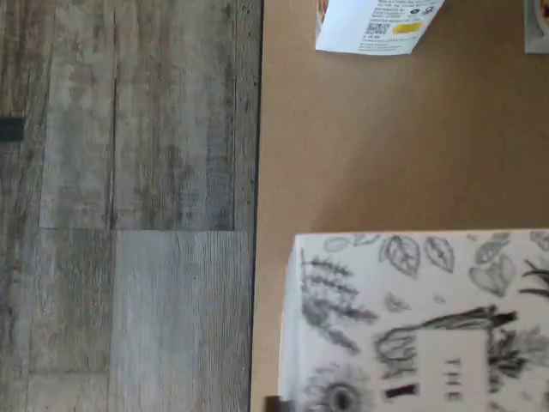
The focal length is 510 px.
Along the camera's viewing axis, pixel 444,70 is thirty-one centimetres out.
From the lens, pixel 237,298 is about thirty-six centimetres away.
The depth of pixel 493,106 is thirty-one centimetres.
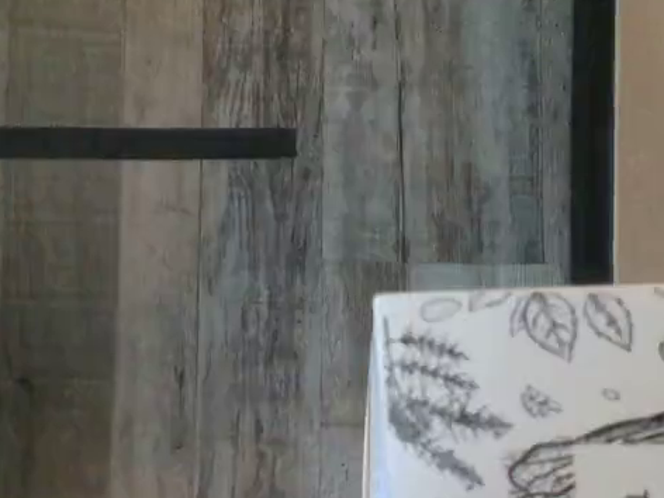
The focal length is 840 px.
Along the camera's viewing axis, pixel 649,93 is forty-five centimetres out.
From the lens, pixel 124,419 is about forty-nine centimetres away.
The depth of pixel 547,210 is fifty-one centimetres.
